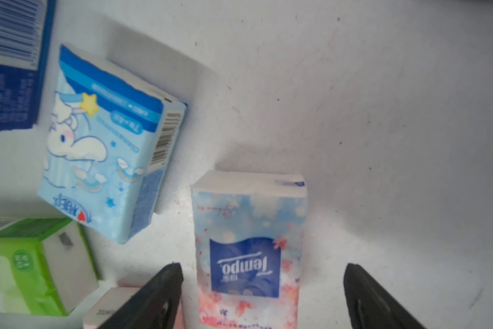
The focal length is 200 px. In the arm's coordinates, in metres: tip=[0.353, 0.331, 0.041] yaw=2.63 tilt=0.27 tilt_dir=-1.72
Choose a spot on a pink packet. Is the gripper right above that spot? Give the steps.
Pink packet: at (247, 248)
Spot straight below the gripper: (264, 275)
Gap right in the picture: about -0.007 m
Gap up in the picture: about 0.015 m
Picture right, in the arm's axes = (cos(yaw), sin(yaw)) = (cos(2.63), sin(2.63)) = (-0.872, 0.490)
Picture up, in the arm's axes = (-sin(yaw), cos(yaw)) = (-0.490, -0.872)
Move = gap right * picture right + gap up * picture up = -0.007 * (-0.872, 0.490) + 0.015 * (-0.490, -0.872) = (-0.001, -0.017) m
Target = tip + move = (0.353, 0.331) + (-0.001, -0.017) = (0.352, 0.314) m
Distance to move = sqrt((-0.001)^2 + (-0.017)^2) = 0.017 m
Lined up (within 0.02 m)? 0.017 < 0.02, so yes
